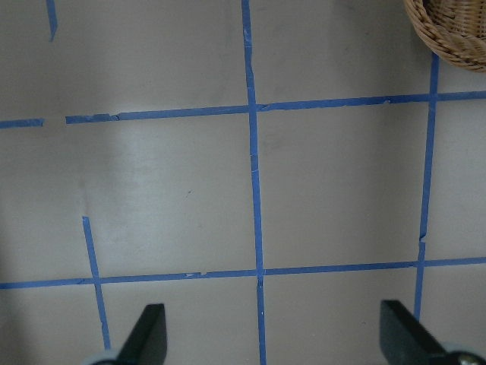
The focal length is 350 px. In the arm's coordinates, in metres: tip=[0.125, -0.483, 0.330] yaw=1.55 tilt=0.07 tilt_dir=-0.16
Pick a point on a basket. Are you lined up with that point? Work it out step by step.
Basket: at (451, 26)
Going straight down, the gripper lands at: (255, 180)
Offset right in the picture ≈ 0.241 m
Offset up in the picture ≈ 0.189 m
Picture right, in the arm's axes = (cos(yaw), sin(yaw)) = (cos(1.55), sin(1.55)) = (0.021, 1.000)
Picture up, in the arm's axes = (-sin(yaw), cos(yaw)) = (-1.000, 0.021)
Move = offset right × picture right + offset up × picture up = 0.241 × (0.021, 1.000) + 0.189 × (-1.000, 0.021) = (-0.184, 0.245) m
Goal = tip + move = (0.125, -0.483) + (-0.184, 0.245) = (-0.059, -0.238) m
Distance to move = √((-0.184)² + 0.245²) = 0.306 m
Lined up (within 0.02 m)? 0.306 ≥ 0.02, so no
